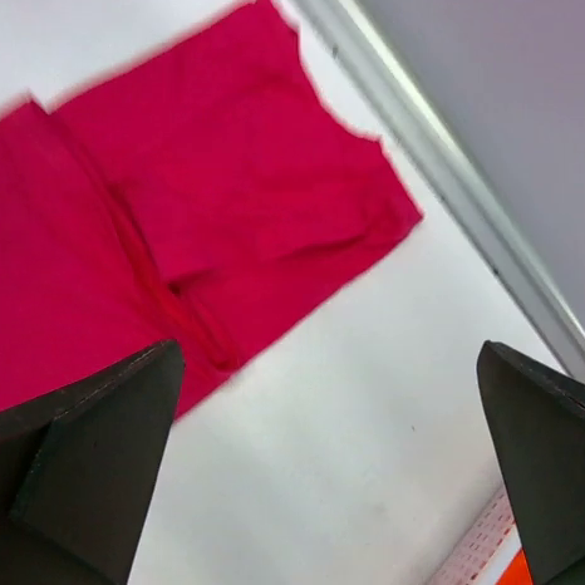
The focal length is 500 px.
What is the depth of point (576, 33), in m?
0.331
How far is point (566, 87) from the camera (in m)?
0.362
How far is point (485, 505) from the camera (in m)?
0.454
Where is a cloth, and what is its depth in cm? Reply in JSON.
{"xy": [191, 202], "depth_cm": 40.1}
